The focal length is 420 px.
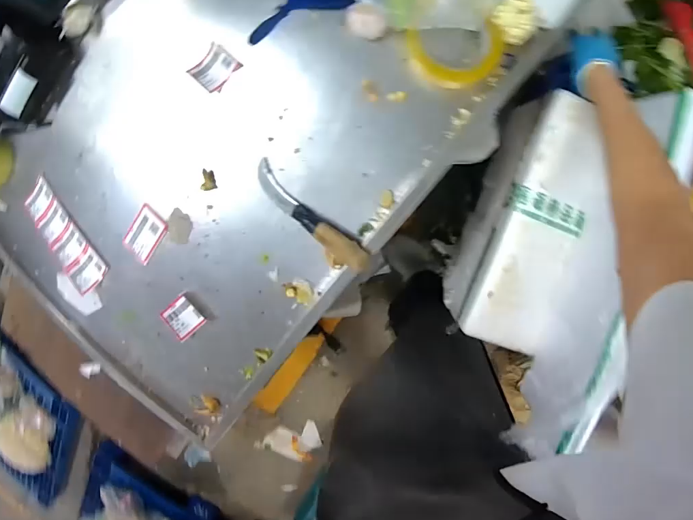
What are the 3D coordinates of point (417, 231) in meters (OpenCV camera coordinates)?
(0.218, -0.088, 1.275)

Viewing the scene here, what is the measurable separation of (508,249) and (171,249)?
20.09 inches

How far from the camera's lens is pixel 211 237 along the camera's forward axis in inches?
20.98

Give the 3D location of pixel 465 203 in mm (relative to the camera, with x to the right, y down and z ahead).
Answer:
(353, -170, 1211)

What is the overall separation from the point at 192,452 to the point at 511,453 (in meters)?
1.482

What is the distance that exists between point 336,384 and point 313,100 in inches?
45.90

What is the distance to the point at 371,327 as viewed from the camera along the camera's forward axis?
4.663ft

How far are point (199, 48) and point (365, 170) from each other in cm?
28.0

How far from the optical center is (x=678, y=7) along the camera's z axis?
0.919 metres

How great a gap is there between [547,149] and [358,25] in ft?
1.177

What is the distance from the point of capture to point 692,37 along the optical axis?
3.113 feet

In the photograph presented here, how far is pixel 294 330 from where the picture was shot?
541mm

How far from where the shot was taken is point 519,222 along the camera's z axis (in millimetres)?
630

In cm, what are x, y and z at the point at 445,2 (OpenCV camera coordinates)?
(9.6, -26.5, 36.4)

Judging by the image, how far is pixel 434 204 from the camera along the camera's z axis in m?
1.235

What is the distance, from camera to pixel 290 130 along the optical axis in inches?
19.42

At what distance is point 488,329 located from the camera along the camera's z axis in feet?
2.188

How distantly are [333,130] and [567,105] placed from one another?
37.5 cm
